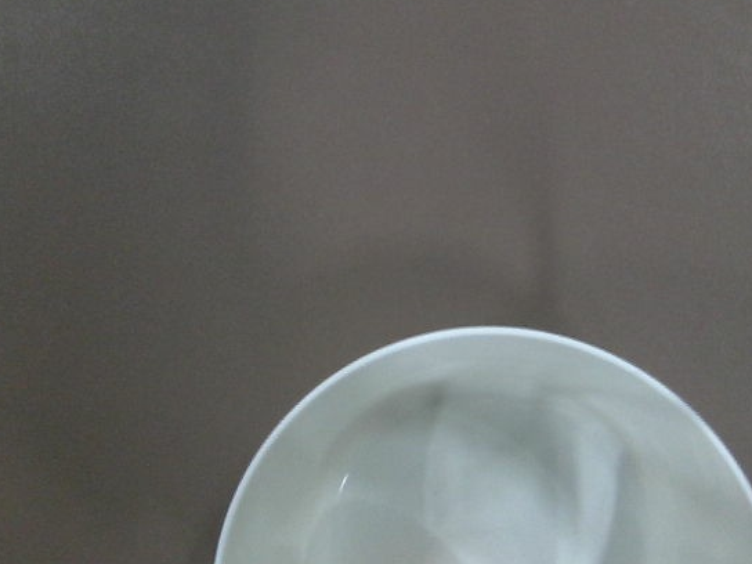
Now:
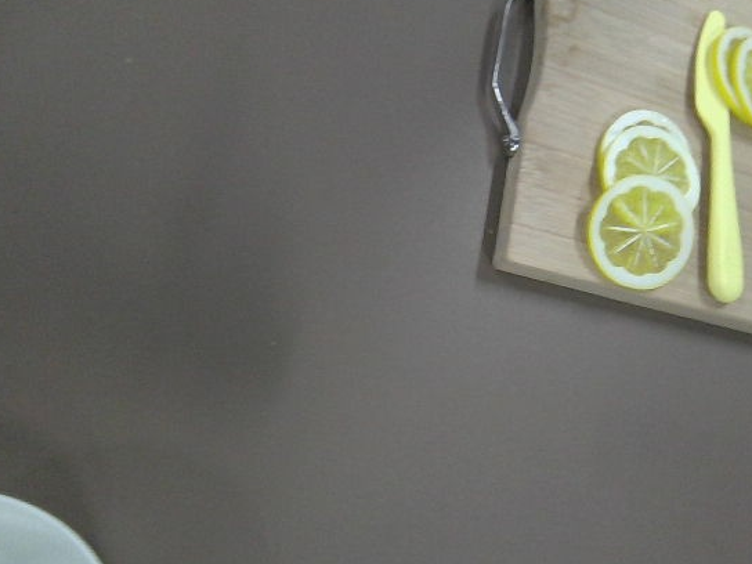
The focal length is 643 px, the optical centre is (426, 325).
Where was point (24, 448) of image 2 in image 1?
[483, 306]
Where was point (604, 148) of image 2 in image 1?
out of view
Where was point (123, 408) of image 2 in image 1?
[602, 235]
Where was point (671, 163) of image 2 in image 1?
out of view
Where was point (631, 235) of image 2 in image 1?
out of view
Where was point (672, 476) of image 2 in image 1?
out of view
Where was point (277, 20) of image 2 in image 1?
out of view
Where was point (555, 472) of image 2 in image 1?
out of view
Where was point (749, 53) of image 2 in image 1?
out of view
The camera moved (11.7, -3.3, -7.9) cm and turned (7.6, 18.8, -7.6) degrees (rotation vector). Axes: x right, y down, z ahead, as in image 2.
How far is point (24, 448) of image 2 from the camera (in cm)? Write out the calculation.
Same point in image 1: (483, 306)
Lens distortion: small
Without the rotation = (483, 306) rotated by (-7.6, -18.8, 7.6) degrees = (265, 386)
Disparity in x = 265 - 24 = 241 px
Pixels from centre = 265 - 426 = -161 px
Depth = (focal length * move right - pixels from centre * move ahead) / disparity = (643 * 11.7 - (-161) * (-7.9)) / 241 = (7523.1 - 1271.9) / 241 = 6251.2 / 241 = 25.9 cm
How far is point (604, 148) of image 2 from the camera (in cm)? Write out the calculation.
Same point in image 1: out of view, so can't triangulate
Depth ≈ 33.5 cm
